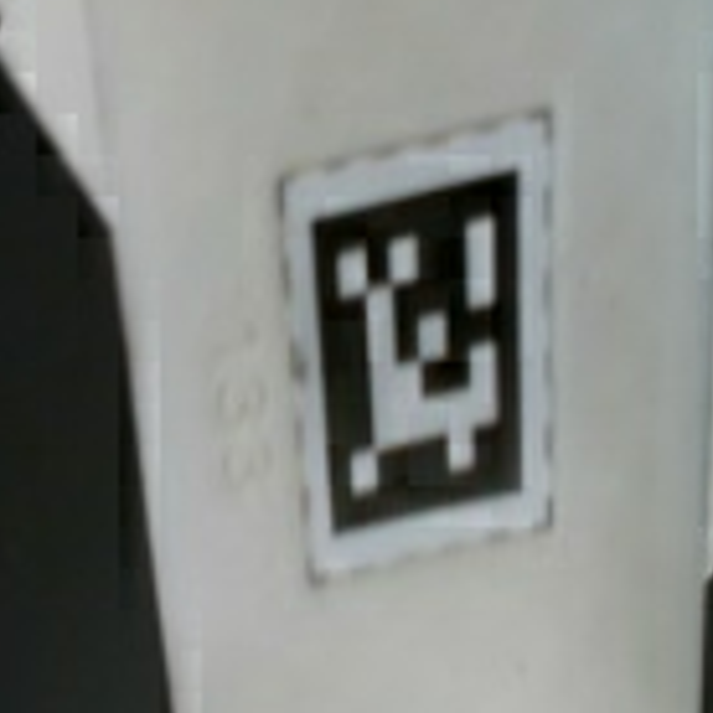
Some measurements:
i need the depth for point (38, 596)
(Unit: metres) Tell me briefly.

The camera sees point (38, 596) at a depth of 0.273 metres.

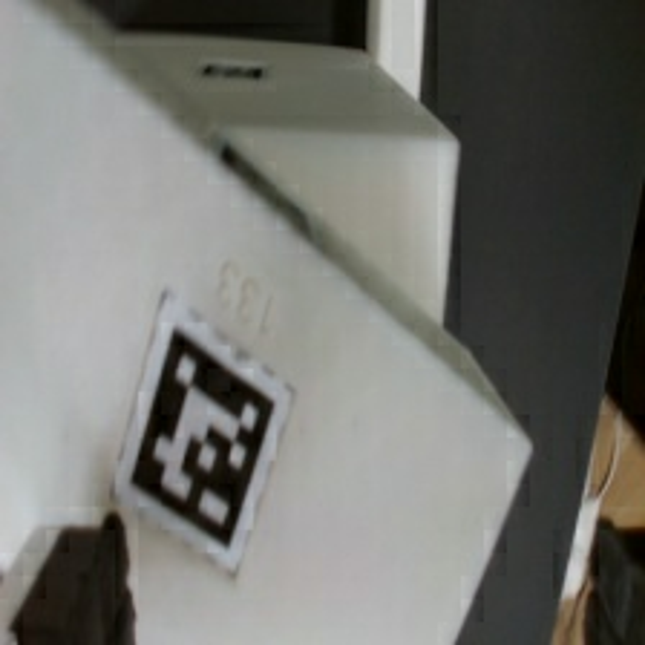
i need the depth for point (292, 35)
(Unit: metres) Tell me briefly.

The camera sees point (292, 35) at a depth of 0.228 metres.

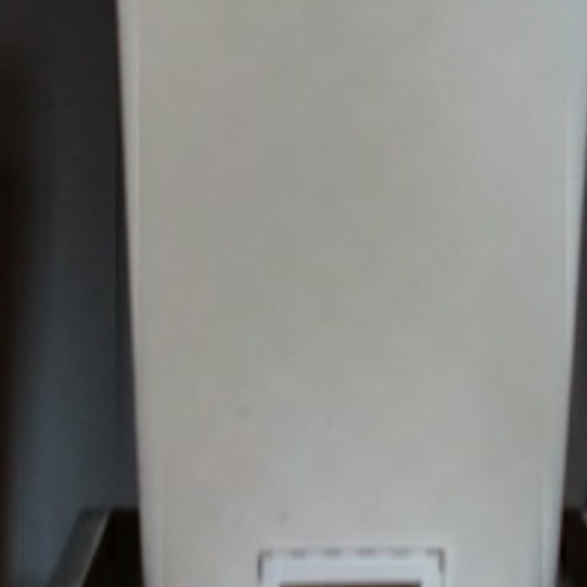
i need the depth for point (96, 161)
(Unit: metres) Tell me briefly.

The camera sees point (96, 161) at a depth of 0.223 metres.

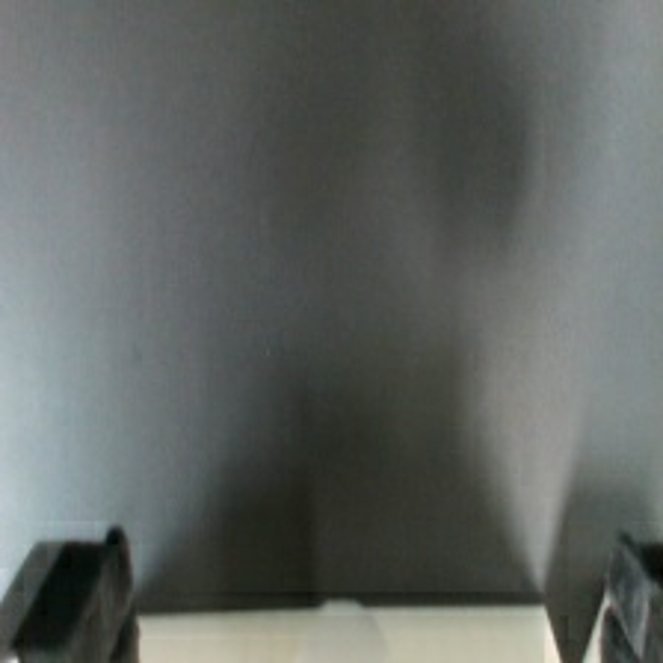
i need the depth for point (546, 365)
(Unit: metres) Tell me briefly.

The camera sees point (546, 365) at a depth of 0.111 metres.

